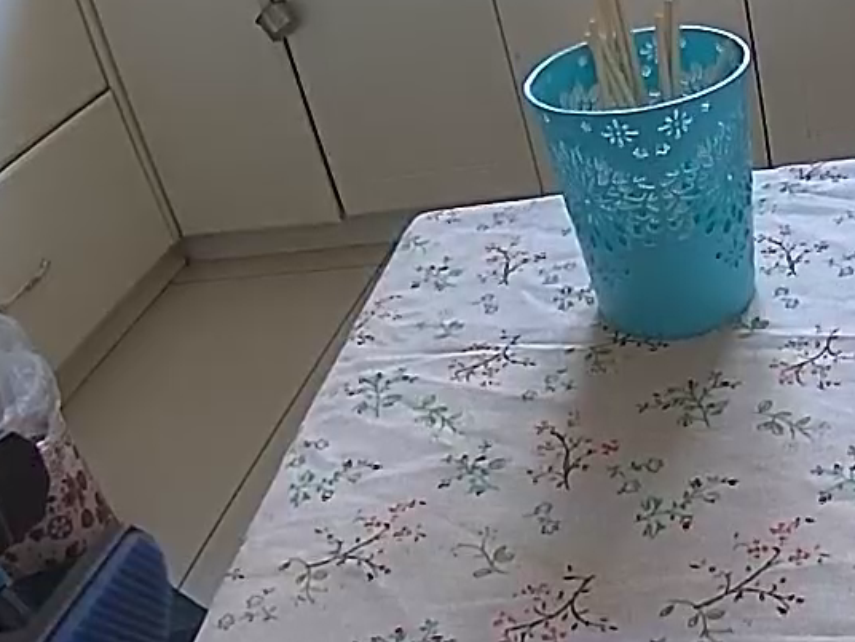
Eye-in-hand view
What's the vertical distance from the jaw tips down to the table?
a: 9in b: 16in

a: 9in

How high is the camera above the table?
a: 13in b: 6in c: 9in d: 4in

a: 13in

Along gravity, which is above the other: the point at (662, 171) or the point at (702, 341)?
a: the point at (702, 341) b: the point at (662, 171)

b: the point at (662, 171)

